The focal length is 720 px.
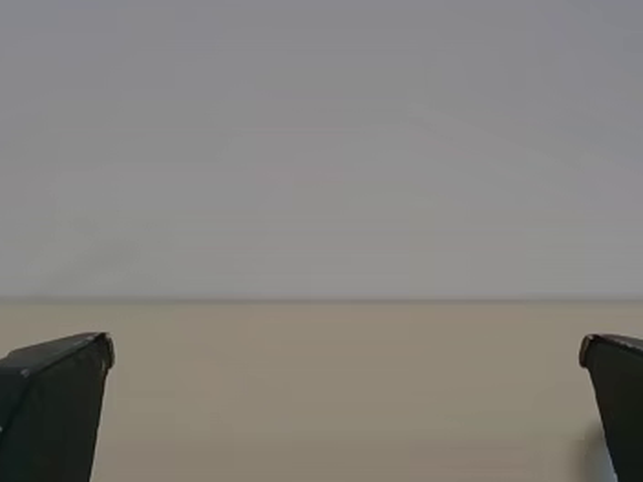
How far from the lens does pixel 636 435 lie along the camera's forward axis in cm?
8.7

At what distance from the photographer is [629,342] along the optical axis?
0.095 meters

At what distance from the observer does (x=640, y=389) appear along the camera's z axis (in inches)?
3.45

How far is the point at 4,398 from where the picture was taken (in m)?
0.069

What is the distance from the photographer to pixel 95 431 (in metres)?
0.093
